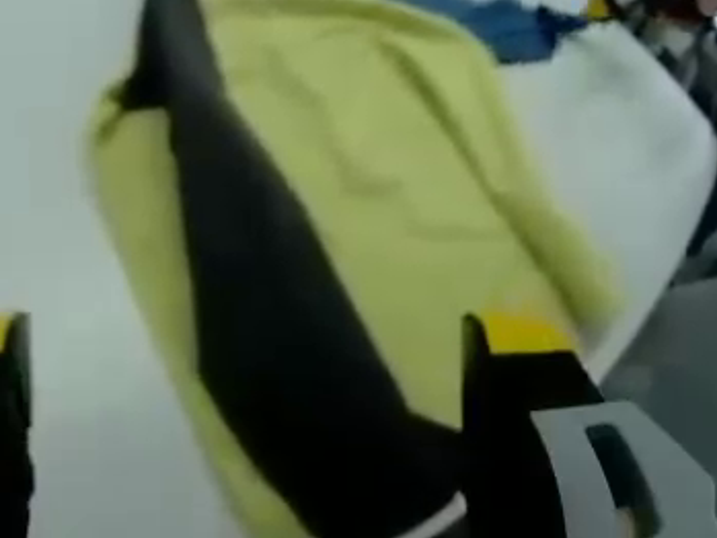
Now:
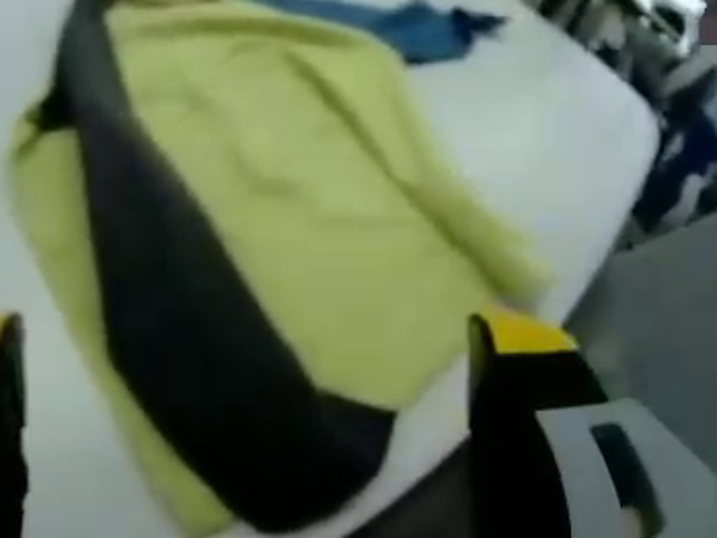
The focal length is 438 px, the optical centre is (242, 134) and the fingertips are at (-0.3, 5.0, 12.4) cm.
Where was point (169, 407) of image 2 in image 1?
[254, 419]
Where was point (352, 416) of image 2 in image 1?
[437, 439]
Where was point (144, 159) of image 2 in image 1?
[239, 147]
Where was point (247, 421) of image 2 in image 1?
[336, 442]
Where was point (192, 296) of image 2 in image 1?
[289, 302]
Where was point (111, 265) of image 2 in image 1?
[204, 262]
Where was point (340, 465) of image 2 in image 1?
[420, 488]
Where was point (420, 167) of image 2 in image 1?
[511, 176]
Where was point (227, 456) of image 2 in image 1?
[309, 474]
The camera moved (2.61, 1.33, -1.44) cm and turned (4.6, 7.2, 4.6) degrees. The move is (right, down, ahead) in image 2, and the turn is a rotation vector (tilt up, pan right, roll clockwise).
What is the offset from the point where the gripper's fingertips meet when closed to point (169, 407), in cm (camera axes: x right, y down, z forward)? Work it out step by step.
Same point in image 1: (254, 419)
Lens distortion: too large to triangulate
Estimated depth ≈ 14.4 cm
Right of the camera ≈ -2.8 cm
Down from the camera ≈ 10.6 cm
From the fingertips = (right, down, depth) − fingertips = (-2.8, 10.6, 14.4) − (-0.3, 5.0, 12.4) = (-2.5, 5.6, 2.0) cm
Between the fingers? no
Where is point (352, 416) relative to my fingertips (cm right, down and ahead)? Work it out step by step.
Same point in image 1: (437, 439)
Lens distortion: too large to triangulate
Estimated depth ≈ 15.3 cm
Right of the camera ≈ 4.6 cm
Down from the camera ≈ 11.9 cm
From the fingertips = (right, down, depth) − fingertips = (4.6, 11.9, 15.3) − (-0.3, 5.0, 12.4) = (4.9, 6.9, 2.9) cm
Between the fingers? no
